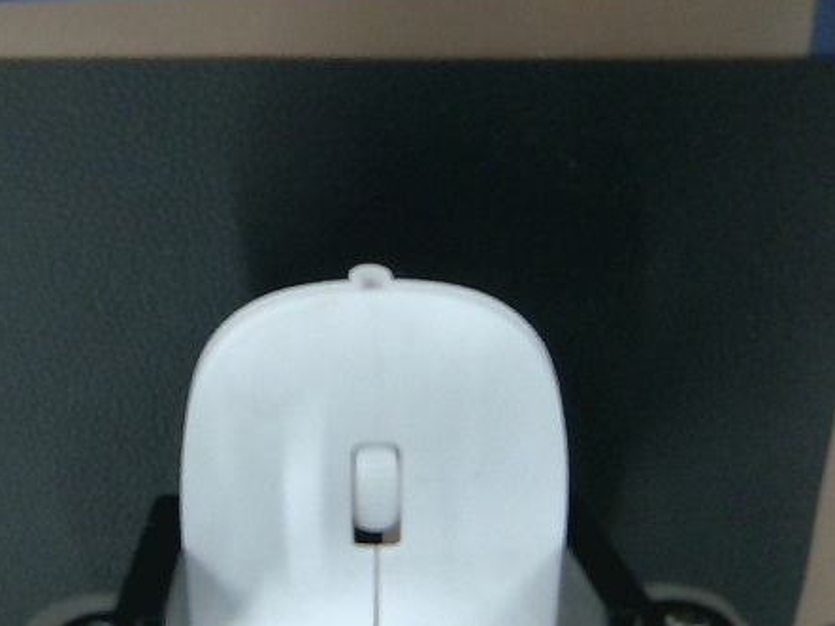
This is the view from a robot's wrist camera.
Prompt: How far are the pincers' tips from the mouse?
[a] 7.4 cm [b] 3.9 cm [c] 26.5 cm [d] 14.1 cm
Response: b

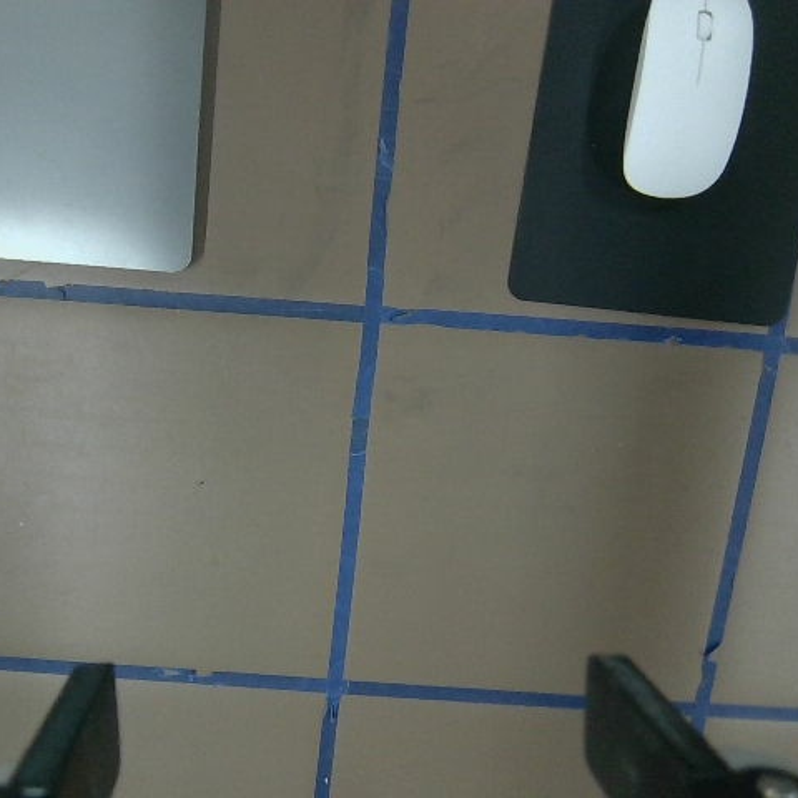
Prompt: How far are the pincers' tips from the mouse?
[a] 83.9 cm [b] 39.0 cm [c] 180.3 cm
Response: b

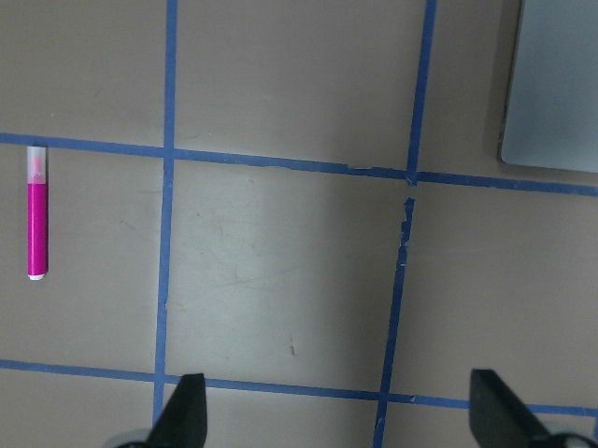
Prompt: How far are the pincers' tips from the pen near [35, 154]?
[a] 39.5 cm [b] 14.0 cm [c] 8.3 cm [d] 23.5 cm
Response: a

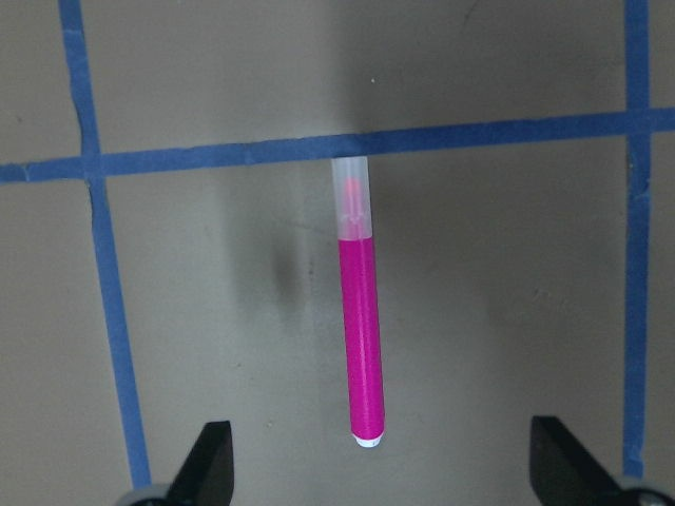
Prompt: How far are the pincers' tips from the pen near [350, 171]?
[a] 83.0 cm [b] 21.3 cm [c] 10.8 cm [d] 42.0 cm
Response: c

